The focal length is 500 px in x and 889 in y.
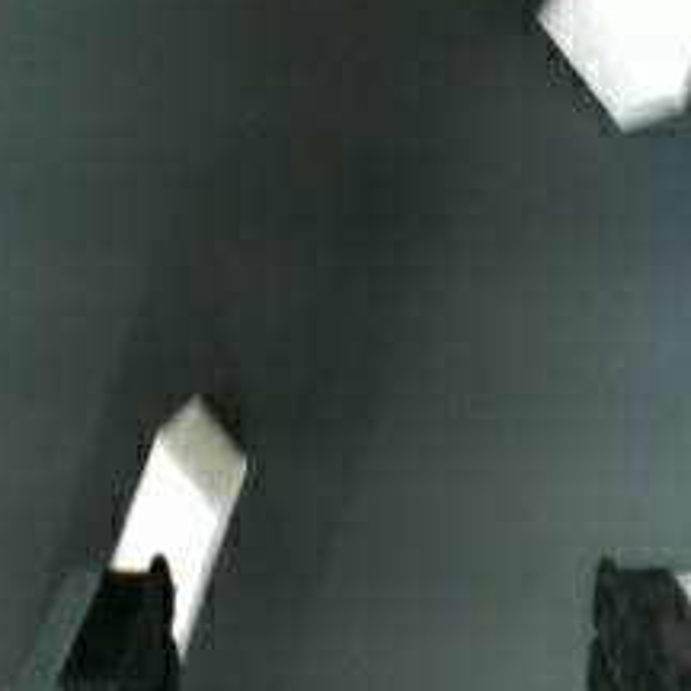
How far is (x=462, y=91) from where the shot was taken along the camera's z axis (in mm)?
156

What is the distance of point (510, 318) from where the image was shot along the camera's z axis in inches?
6.27

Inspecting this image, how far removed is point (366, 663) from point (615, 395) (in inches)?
3.68

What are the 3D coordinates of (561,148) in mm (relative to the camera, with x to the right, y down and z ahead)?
(66, -34, 155)

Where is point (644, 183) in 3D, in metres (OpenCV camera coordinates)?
(0.091, -0.028, 0.155)

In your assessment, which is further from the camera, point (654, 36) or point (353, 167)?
point (353, 167)

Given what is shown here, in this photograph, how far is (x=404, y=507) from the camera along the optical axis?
16.5cm

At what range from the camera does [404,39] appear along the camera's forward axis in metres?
0.156

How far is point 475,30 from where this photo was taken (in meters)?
0.154

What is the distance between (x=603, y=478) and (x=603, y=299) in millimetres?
32

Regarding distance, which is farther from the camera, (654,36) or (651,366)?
(651,366)

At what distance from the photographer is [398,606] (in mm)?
167

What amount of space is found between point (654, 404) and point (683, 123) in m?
0.049

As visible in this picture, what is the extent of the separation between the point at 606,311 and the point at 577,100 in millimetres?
38

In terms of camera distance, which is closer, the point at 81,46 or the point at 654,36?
the point at 654,36

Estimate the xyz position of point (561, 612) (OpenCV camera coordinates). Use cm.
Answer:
(7.0, 4.9, 16.4)

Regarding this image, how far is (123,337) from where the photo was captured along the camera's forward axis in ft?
0.548

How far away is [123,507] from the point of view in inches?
6.72

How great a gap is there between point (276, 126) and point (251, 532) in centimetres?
7.5

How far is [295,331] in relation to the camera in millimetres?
164

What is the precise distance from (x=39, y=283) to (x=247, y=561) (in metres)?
0.086
